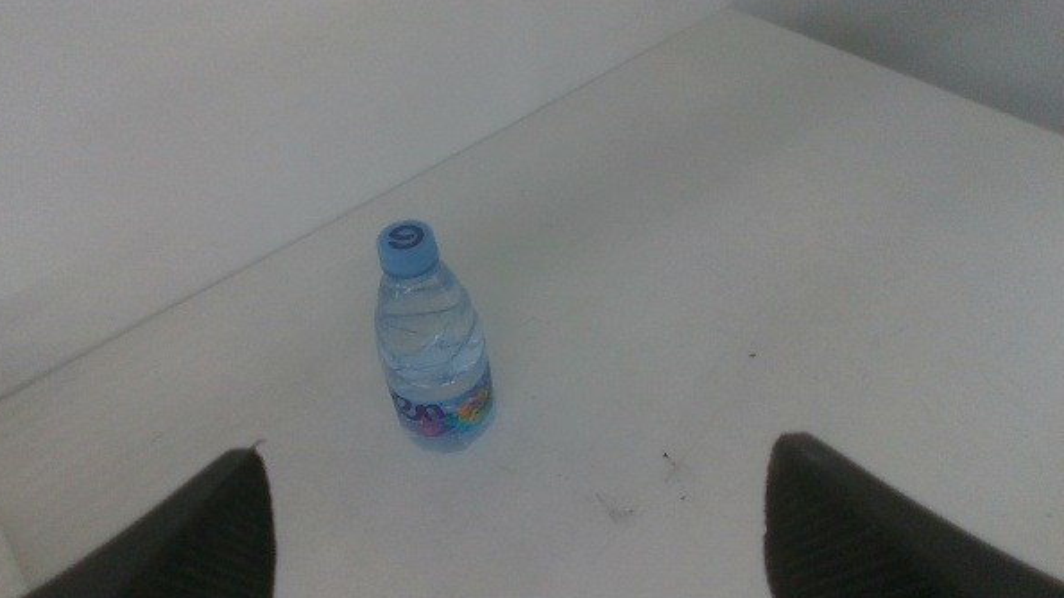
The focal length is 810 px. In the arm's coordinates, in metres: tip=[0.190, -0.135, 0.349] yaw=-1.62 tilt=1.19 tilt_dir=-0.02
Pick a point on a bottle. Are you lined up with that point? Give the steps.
Bottle: at (429, 330)
Spot straight below the gripper: below the image
Offset right in the image ~ -0.058 m
Offset up in the image ~ 0.244 m
Image right, in the arm's axes = (cos(yaw), sin(yaw)) = (cos(-1.62), sin(-1.62)) = (-0.049, -0.999)
Image up, in the arm's axes = (-sin(yaw), cos(yaw)) = (0.999, -0.049)
Move = offset right * image right + offset up * image up = -0.058 * (-0.049, -0.999) + 0.244 * (0.999, -0.049) = (0.247, 0.046) m
Goal = tip + move = (0.190, -0.135) + (0.247, 0.046) = (0.437, -0.089) m
Distance to move = sqrt(0.247**2 + 0.046**2) = 0.251 m
Lined up (within 0.02 m)? 0.251 >= 0.02, so no
